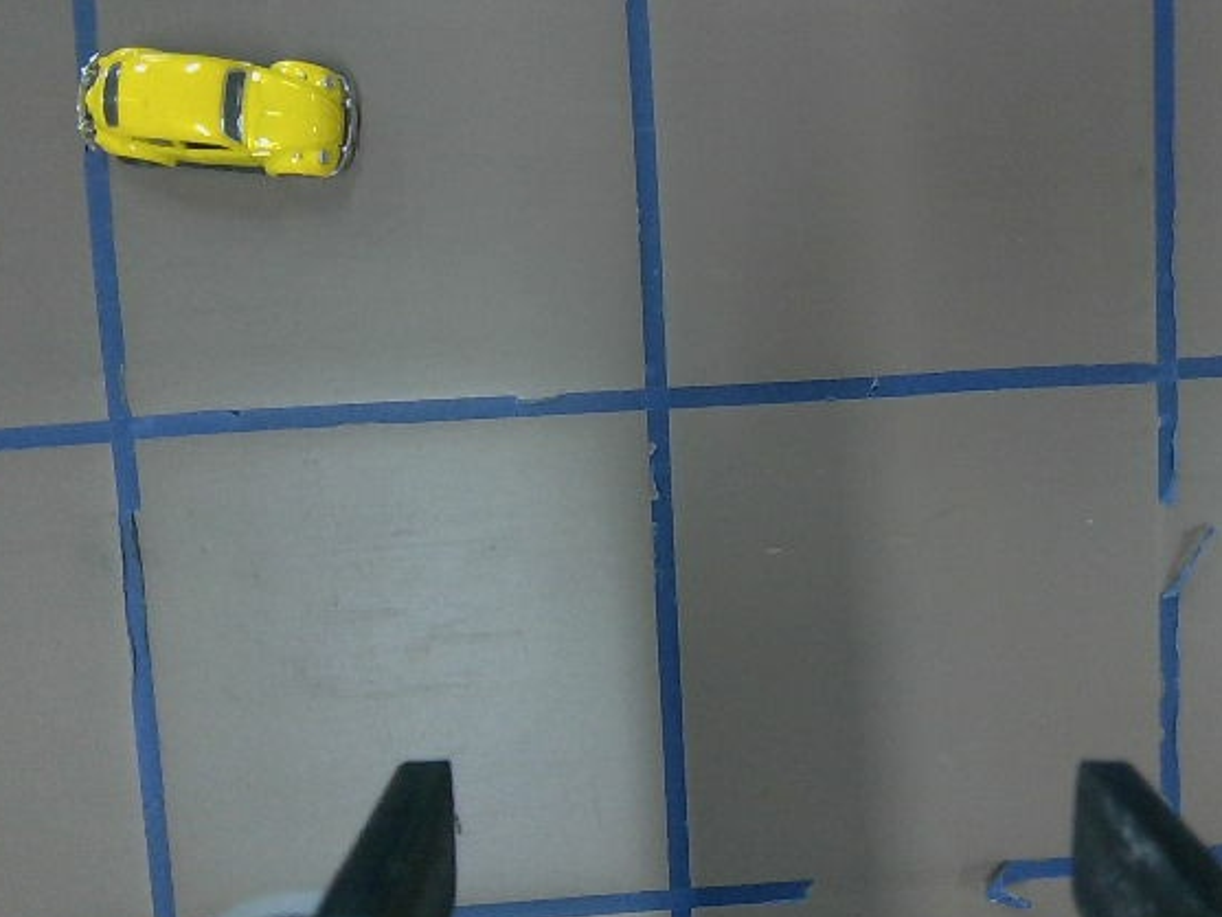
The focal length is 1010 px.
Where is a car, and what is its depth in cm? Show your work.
Position in the image: (218, 110)
Edges: (80, 101), (358, 124)
Size in pixels = sqrt((358 - 80)^2 + (124 - 101)^2) = 279 px
Physical size ≈ 11.5 cm
Distance = focal length * physical size / size in pixels = 1010 * 11.5 / 279 = 41.6 cm
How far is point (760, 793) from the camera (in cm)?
48.7
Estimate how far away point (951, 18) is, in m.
0.466
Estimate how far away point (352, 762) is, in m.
0.475
